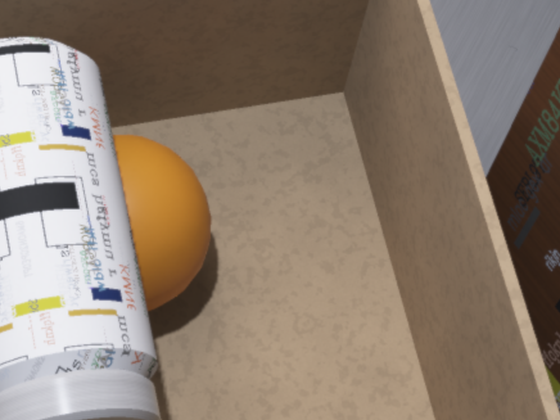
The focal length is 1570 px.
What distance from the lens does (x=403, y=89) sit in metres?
0.56

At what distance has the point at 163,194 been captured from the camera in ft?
1.78

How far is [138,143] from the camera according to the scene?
55.3 cm

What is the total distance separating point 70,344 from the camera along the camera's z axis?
18.02 inches

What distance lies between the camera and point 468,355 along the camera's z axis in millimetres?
531

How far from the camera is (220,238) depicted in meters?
0.61

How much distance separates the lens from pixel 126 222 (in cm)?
49.6

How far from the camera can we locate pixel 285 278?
60.3 cm
